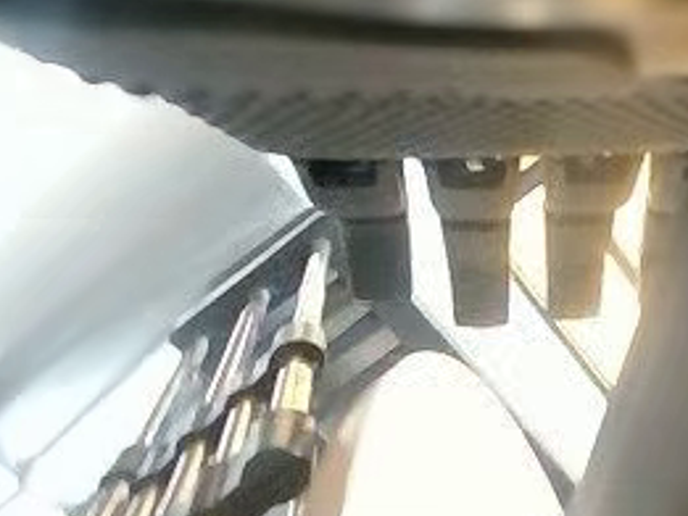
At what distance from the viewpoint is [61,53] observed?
0.233 ft

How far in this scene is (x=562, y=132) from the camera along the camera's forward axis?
0.072 metres

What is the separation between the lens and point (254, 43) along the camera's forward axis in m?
0.063

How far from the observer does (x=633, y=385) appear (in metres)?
0.064

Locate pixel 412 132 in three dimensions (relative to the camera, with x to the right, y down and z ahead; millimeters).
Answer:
(6, -11, 78)

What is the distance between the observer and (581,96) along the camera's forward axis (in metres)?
0.063

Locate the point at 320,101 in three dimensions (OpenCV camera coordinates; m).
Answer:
(-0.002, -0.013, 0.073)

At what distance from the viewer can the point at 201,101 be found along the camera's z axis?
8.1 cm

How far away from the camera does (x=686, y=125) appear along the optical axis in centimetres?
6.6

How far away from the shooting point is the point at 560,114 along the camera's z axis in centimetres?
6.8

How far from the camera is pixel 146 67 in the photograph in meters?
0.072
